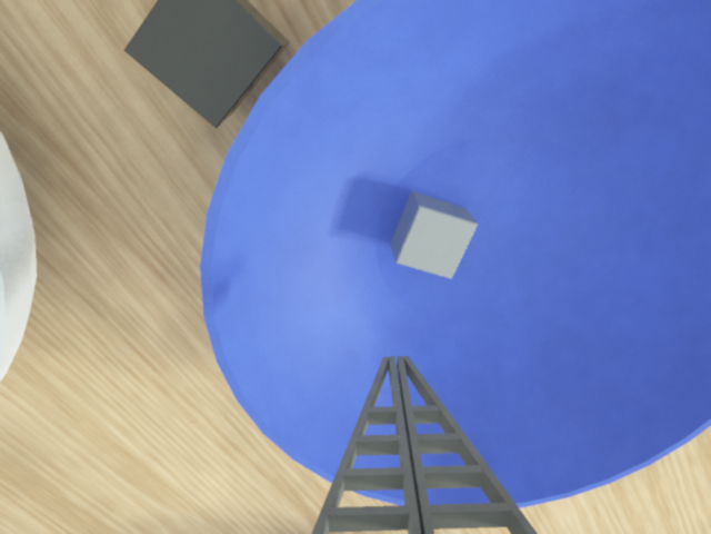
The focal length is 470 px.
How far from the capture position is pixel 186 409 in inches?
8.58

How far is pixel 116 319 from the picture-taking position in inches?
7.63

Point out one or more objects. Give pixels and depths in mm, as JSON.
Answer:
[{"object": "block", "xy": [432, 235], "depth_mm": 162}, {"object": "bowl", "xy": [547, 263], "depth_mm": 188}]

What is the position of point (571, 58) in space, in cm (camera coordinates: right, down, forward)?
(6.4, -6.2, 14.0)

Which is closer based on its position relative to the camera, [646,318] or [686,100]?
[686,100]

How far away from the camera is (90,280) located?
0.185 meters

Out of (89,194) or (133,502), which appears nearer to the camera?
(89,194)

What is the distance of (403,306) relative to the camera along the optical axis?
194 millimetres

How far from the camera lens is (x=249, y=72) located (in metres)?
0.127

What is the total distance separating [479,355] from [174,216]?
13.6cm

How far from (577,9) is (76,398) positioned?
240mm

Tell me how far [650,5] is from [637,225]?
0.082 metres

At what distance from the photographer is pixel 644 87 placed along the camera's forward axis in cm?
14.3

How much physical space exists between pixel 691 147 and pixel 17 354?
0.266 metres

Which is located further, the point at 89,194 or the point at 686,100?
the point at 89,194

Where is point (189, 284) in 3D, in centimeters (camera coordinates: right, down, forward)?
(-6.6, 0.7, 18.8)

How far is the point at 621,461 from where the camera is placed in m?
0.176

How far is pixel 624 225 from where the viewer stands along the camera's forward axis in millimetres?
177
